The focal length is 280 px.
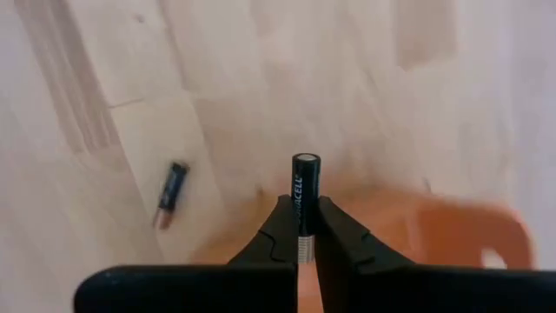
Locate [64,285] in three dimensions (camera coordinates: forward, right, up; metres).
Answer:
(0.168, -0.130, -0.076)

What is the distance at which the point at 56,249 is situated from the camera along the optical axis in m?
0.163

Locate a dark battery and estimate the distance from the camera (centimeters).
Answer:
(305,182), 9.6 centimeters

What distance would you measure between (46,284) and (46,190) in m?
0.058

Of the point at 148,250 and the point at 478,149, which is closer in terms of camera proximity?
the point at 148,250

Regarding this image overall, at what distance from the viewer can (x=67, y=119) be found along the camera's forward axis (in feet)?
0.498

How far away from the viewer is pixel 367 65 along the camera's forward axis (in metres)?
0.188

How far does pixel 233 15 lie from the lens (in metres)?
0.162

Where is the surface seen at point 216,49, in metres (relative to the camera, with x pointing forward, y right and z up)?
(0.163, -0.037, 0.064)

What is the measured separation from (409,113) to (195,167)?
15.3 centimetres

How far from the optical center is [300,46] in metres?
0.175

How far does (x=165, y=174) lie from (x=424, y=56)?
0.191 meters

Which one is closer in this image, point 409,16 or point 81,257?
point 81,257

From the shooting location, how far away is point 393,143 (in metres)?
0.203

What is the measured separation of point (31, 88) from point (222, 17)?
0.353 feet

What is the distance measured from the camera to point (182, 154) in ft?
0.557

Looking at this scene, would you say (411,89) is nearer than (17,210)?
No

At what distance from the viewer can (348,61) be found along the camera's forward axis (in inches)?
7.23
